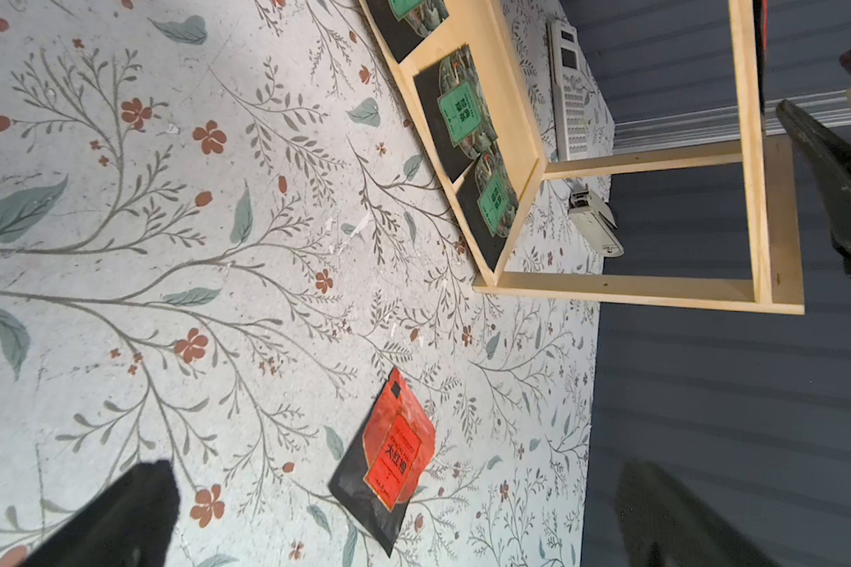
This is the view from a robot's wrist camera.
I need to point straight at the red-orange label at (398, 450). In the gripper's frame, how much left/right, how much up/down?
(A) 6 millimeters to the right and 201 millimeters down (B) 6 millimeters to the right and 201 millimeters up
(A) 6 millimeters to the right and 201 millimeters down
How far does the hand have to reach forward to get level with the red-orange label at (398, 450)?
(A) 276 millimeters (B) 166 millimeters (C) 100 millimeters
(B) 166 millimeters
